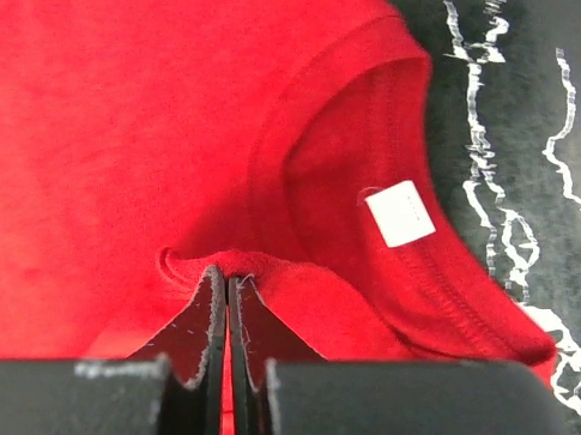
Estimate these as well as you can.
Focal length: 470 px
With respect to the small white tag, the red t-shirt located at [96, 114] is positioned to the left in the frame.
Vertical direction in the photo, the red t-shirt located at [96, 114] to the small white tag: down.
